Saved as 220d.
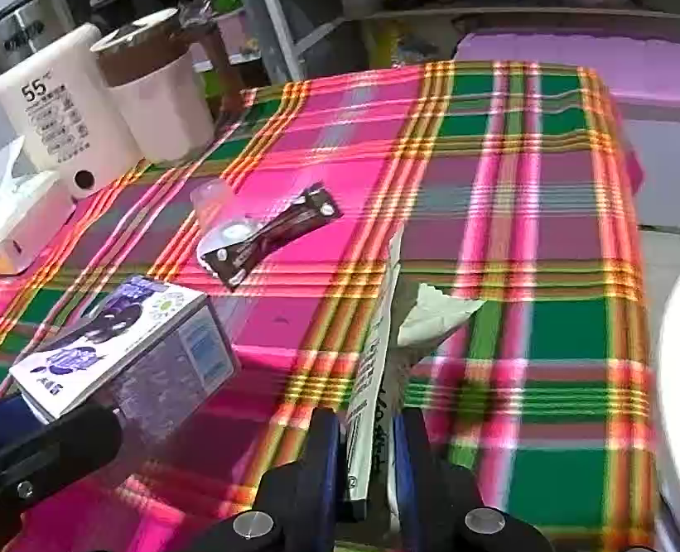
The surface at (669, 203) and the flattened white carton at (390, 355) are nine hundred forty-seven millimetres apart.
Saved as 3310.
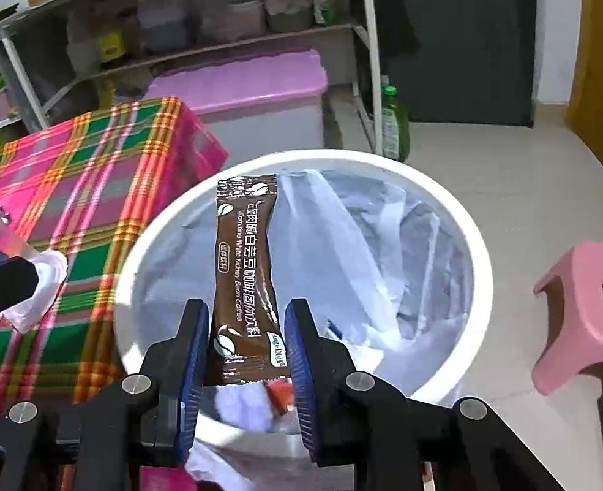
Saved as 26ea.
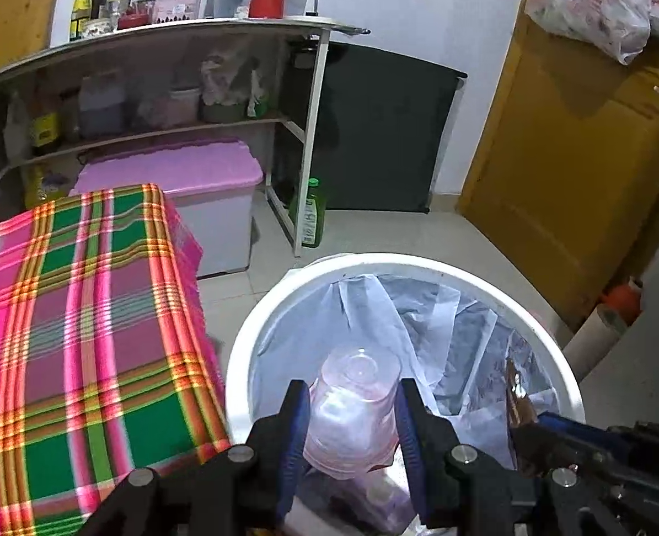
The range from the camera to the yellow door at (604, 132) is seven hundred eighty-five millimetres.
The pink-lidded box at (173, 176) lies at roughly seven hundred eighty-five millimetres from the camera.
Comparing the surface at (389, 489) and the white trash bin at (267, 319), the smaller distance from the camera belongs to the surface at (389, 489).
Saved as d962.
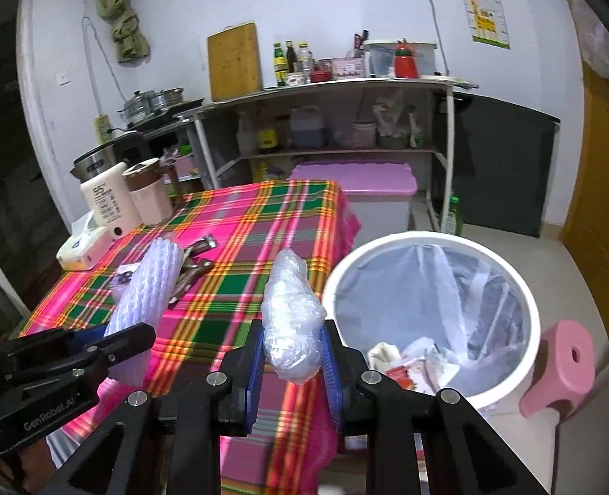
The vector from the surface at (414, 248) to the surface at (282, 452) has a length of two hundred eighty-seven millimetres.
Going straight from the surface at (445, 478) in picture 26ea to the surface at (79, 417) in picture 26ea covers one hundred ninety-one millimetres.
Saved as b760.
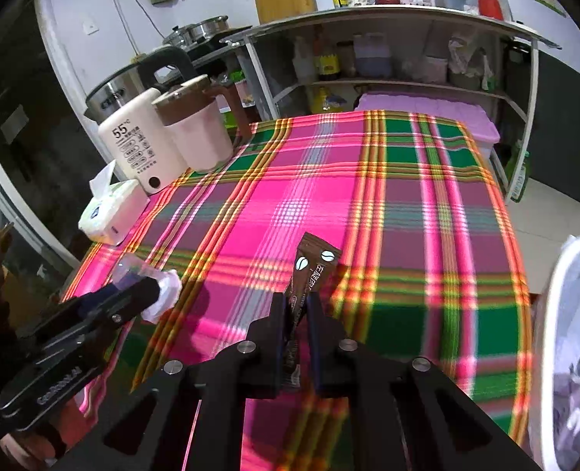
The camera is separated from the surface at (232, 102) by two hundred sixty-eight millimetres.
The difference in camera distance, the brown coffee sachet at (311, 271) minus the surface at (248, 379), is sixty-six millimetres.
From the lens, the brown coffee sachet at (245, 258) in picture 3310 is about one hundred thirty-six millimetres away.
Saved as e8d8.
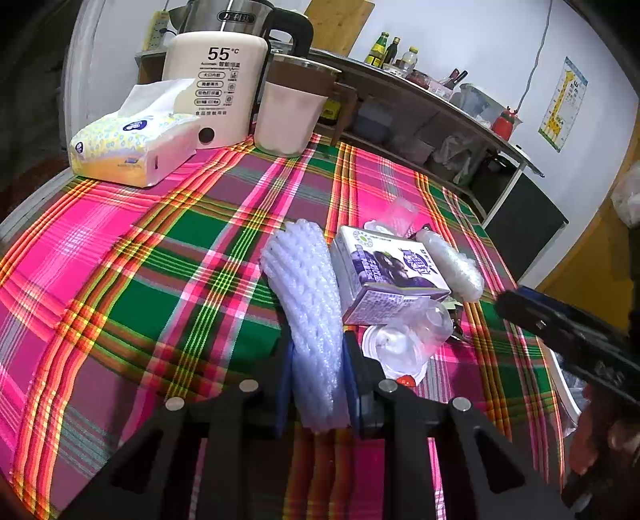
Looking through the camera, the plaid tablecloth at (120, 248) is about one hundred twenty-seven millimetres away.
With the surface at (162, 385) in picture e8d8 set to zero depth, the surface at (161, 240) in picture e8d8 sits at fifty-five millimetres.
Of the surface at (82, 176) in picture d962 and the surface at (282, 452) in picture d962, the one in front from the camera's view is the surface at (282, 452) in picture d962.
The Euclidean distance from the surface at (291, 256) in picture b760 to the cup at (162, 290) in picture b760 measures one hundred two millimetres.
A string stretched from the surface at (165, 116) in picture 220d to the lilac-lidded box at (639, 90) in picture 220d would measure seven hundred thirty-one millimetres.
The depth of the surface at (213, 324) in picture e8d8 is one hundred twenty-one millimetres.
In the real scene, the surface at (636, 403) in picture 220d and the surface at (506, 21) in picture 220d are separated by one thousand one hundred thirty-two millimetres, point to point.
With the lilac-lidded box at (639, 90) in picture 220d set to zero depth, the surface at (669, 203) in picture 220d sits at one hundred twenty-two millimetres.
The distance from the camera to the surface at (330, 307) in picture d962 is two hundred fifty millimetres.
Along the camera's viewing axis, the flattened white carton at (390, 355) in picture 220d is one hundred thirty-one millimetres out.
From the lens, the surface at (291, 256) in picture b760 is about one hundred ninety millimetres away.
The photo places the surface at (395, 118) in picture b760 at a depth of two hundred eighty-five millimetres.
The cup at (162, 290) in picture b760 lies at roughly one hundred forty-two millimetres from the camera.
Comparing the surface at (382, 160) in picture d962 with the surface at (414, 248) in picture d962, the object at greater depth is the surface at (382, 160) in picture d962.
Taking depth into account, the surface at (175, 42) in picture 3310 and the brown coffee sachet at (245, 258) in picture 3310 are one thousand one hundred eighty millimetres apart.
